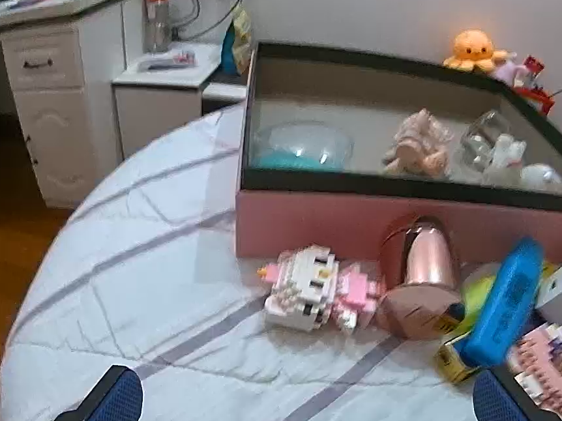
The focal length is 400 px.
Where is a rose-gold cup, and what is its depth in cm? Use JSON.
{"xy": [420, 305], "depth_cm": 18.9}
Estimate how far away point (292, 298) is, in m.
0.19
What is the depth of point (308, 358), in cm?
18.6
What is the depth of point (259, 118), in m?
0.34
